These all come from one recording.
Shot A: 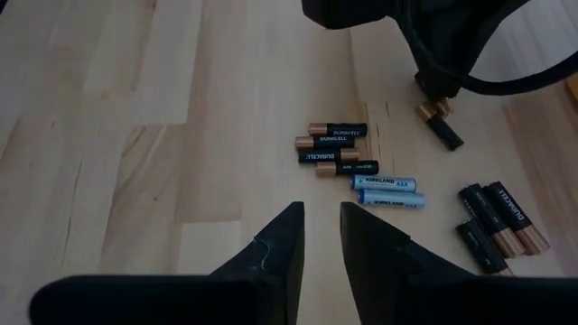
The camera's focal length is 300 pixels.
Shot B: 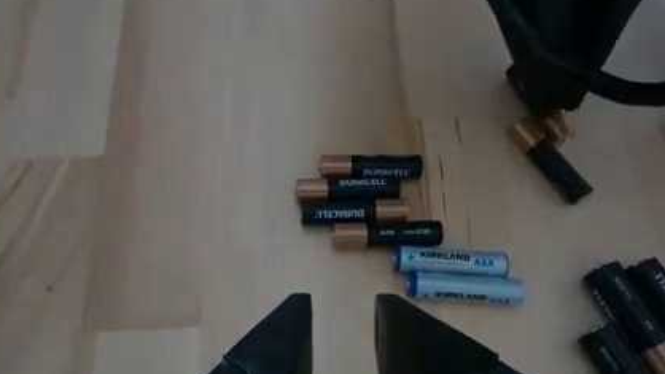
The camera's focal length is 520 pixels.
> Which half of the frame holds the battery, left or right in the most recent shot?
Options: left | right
right
